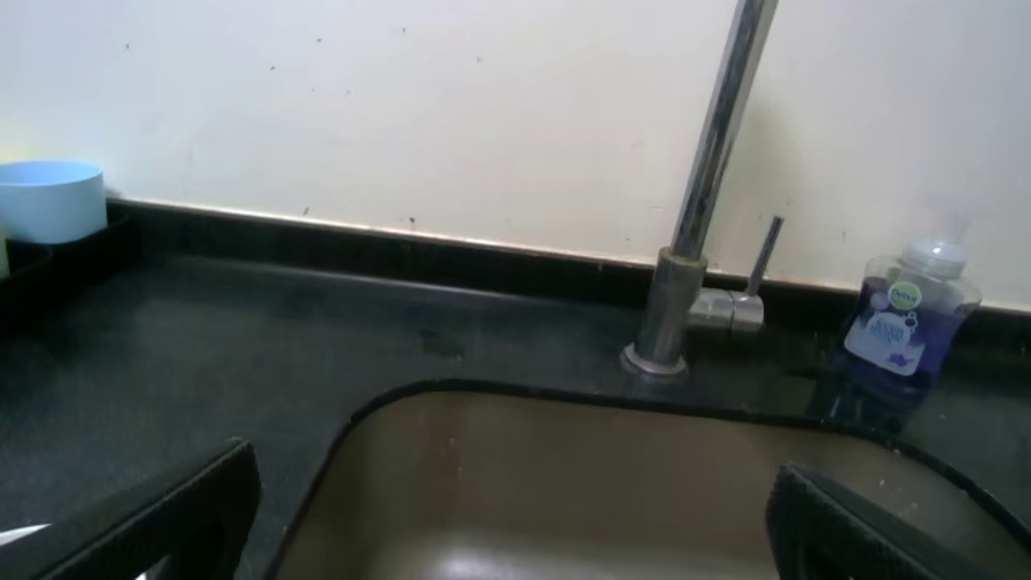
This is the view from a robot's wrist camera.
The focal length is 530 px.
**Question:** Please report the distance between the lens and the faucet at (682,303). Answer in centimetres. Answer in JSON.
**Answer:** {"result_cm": 39.9}

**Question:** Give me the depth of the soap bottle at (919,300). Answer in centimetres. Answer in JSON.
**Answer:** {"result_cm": 42.0}

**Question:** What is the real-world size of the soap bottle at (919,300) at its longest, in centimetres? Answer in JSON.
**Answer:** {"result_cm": 13.4}

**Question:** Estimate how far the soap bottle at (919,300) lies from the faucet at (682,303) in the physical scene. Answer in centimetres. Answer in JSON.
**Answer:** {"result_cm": 19.9}

